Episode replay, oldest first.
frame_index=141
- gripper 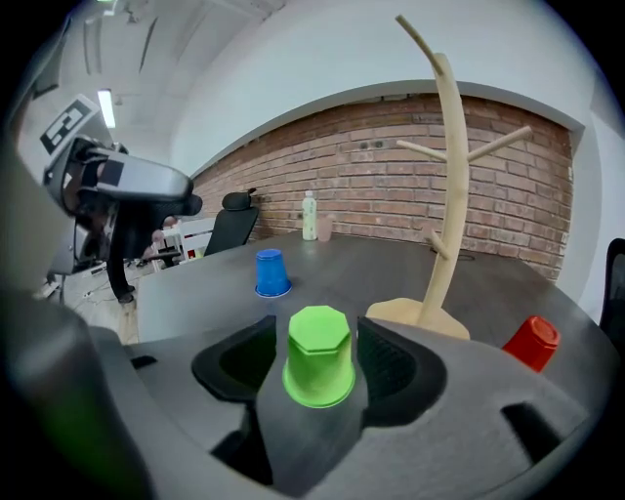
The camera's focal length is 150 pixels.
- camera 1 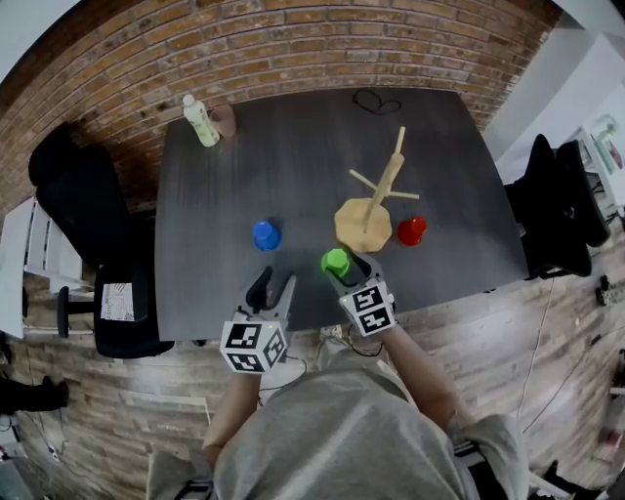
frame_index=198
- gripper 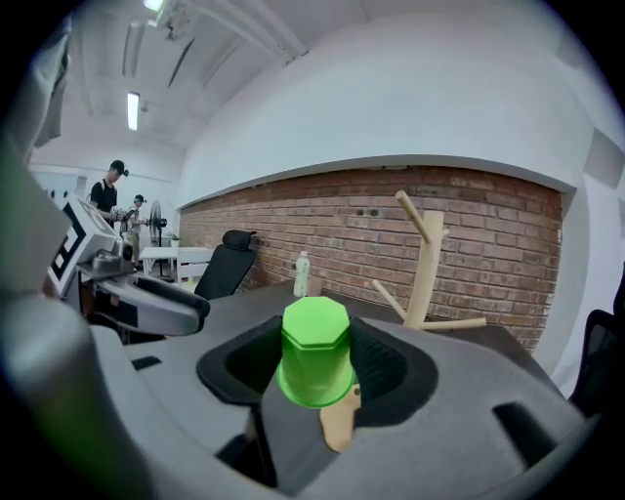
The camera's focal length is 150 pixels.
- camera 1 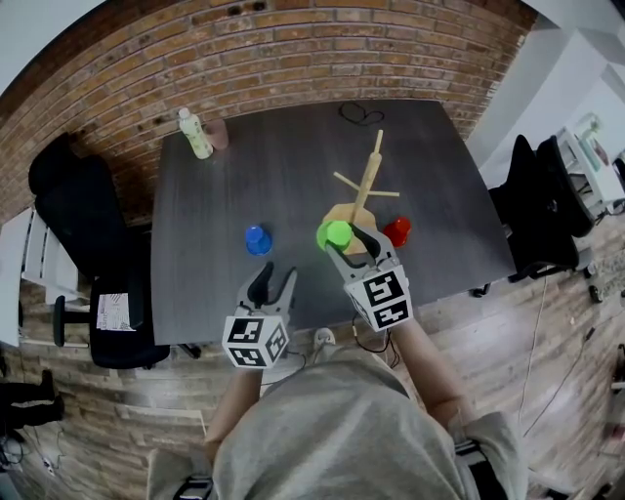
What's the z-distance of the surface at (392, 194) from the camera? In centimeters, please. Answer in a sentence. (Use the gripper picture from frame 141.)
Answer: It's 59.8 cm away.
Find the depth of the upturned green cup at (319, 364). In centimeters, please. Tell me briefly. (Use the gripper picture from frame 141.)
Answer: Maybe 8.5 cm.
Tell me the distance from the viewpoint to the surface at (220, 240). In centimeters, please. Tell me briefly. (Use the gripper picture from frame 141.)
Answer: Estimated at 97.3 cm.
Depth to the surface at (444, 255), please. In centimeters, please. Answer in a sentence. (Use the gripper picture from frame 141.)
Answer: I'd estimate 11.4 cm.
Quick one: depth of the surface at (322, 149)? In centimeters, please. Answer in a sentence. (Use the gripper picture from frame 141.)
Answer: That's 72.0 cm.
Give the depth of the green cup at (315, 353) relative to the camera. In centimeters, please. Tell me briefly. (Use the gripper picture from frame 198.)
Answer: 8.9 cm or so.
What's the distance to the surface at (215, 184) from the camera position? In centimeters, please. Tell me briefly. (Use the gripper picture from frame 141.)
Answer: About 147.3 cm from the camera.
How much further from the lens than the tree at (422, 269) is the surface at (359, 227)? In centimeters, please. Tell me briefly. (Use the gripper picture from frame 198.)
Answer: 60.0 cm more distance.
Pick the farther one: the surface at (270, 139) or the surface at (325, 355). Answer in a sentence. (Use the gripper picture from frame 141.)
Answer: It would be the surface at (270, 139).
